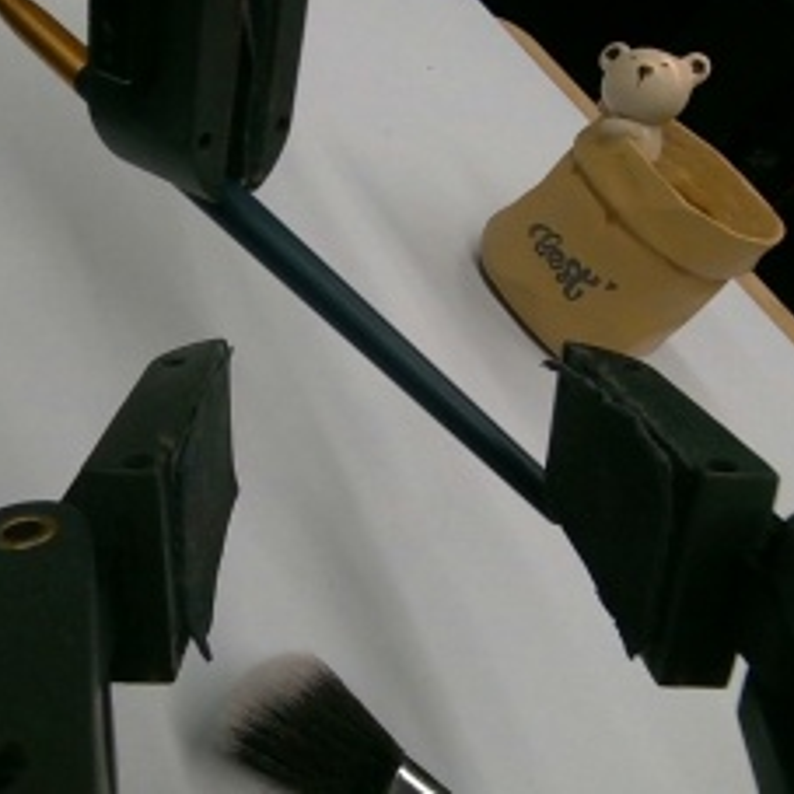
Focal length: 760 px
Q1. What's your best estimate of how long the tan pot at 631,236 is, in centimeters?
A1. Around 9.8cm.

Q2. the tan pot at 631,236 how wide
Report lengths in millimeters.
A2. Around 70mm.

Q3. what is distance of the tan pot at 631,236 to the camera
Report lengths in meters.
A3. Around 0.257m.

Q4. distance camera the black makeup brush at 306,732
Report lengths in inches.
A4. Around 5.6in.

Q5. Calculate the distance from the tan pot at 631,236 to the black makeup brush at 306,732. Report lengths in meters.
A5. Around 0.194m.

